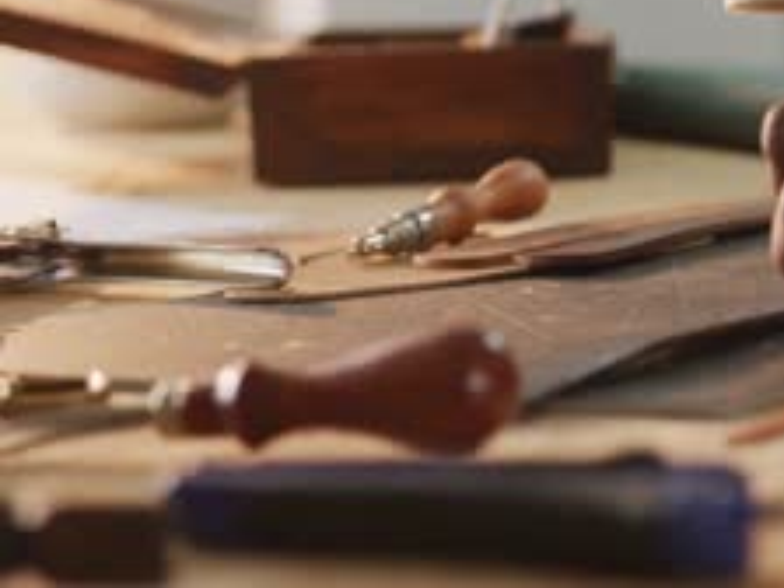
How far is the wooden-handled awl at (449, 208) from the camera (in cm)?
128.2
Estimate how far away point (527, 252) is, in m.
1.232
